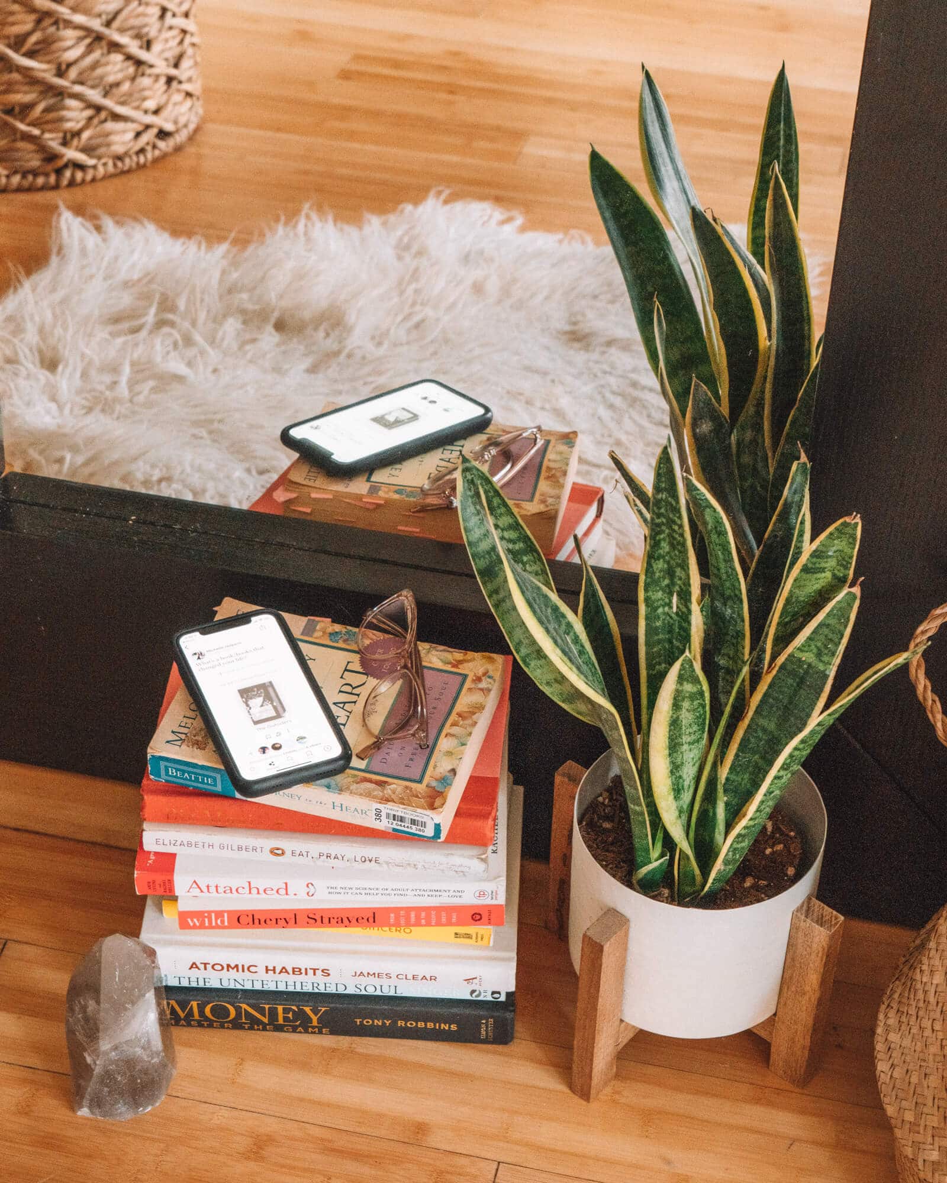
Input: What's the minimum gripper opening that fits around the floral patterned book cover at pixel x=379, y=776? [cm] Reply in plain English.
Output: The breadth of the floral patterned book cover at pixel x=379, y=776 is about 11.9 cm.
Input: What's the minimum gripper opening that fits around the wooden plant stand? [cm] Reply in plain English.
Output: The breadth of the wooden plant stand is about 18.1 cm.
Input: What's the minimum gripper opening that fits around the red book at pixel x=290, y=821? [cm] Reply in plain English.
Output: The breadth of the red book at pixel x=290, y=821 is about 13.8 cm.
Input: What's the minimum gripper opening that fits around the white ceramic planter? [cm] Reply in plain English.
Output: The breadth of the white ceramic planter is about 17.7 cm.
Input: Give an estimate of the overall length of the floral patterned book cover at pixel x=379, y=776. [cm] Reply in plain English.
Output: The true length of the floral patterned book cover at pixel x=379, y=776, not its pixel size, is 20.5 cm.
Input: How long is the hardcover book at pixel x=343, y=953, measured along its longest visible side? [cm] Reply in plain English.
Output: Judging from the image, the hardcover book at pixel x=343, y=953 is about 22.1 cm long.
